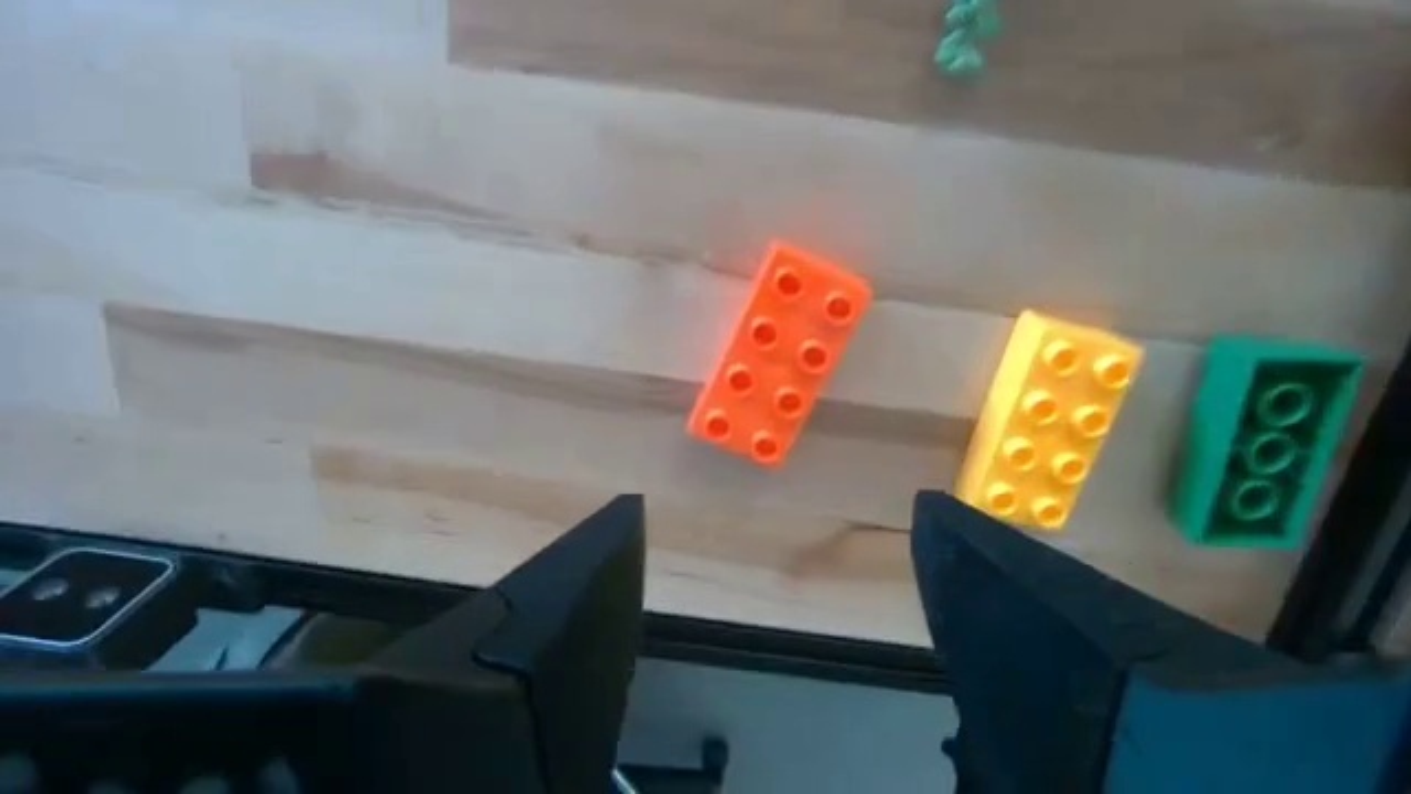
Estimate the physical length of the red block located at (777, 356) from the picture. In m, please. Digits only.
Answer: 0.065
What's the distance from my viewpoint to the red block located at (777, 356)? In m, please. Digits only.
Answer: 0.216
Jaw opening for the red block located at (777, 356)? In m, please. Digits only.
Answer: 0.032
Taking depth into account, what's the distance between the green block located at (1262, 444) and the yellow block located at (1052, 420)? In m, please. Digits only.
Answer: 0.068
